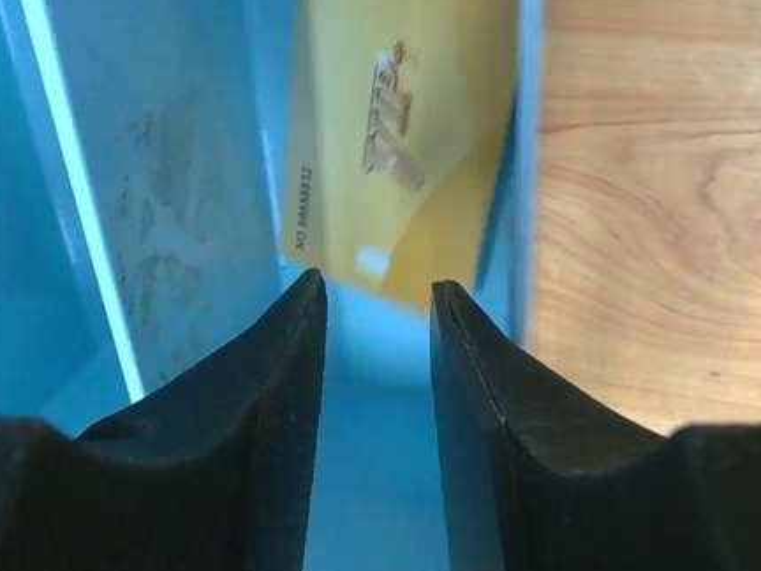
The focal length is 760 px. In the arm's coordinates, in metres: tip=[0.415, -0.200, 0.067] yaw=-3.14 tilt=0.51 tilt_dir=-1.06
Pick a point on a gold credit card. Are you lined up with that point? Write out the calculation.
Gold credit card: at (397, 145)
Going straight down, the gripper lands at: (424, 205)
Gap right in the picture ~ -0.007 m
Gap up in the picture ~ 0.015 m
Picture right, in the arm's axes = (cos(yaw), sin(yaw)) = (cos(-3.14), sin(-3.14)) = (-1.000, -0.002)
Picture up, in the arm's axes = (-sin(yaw), cos(yaw)) = (0.002, -1.000)
Move = gap right * picture right + gap up * picture up = -0.007 * (-1.000, -0.002) + 0.015 * (0.002, -1.000) = (0.007, -0.015) m
Target = tip + move = (0.415, -0.200) + (0.007, -0.015) = (0.422, -0.215) m
Length of the move = sqrt(0.007**2 + (-0.015)**2) = 0.017 m
Lined up (within 0.02 m)? 0.017 < 0.02, so yes
